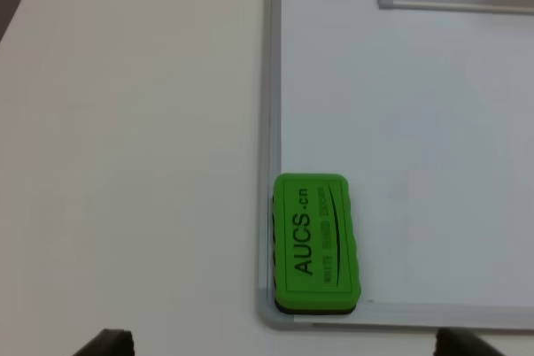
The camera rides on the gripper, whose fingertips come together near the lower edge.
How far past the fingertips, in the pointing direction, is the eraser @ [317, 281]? 221 millimetres
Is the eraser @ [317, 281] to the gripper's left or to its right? Right
